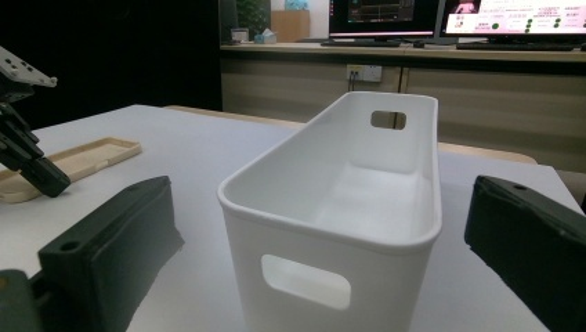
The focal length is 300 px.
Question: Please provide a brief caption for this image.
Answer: Robot gripper facing a white container

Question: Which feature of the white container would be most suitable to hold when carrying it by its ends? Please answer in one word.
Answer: Handles

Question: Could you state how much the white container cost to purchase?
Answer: The price of the container cannot be determined from the photo.

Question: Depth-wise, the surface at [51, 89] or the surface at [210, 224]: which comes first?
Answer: The surface at [210, 224].

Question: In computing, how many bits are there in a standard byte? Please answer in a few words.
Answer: Eight bits

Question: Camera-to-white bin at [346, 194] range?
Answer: Approximately 32.5 cm.

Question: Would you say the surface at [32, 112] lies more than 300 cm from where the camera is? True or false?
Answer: False.

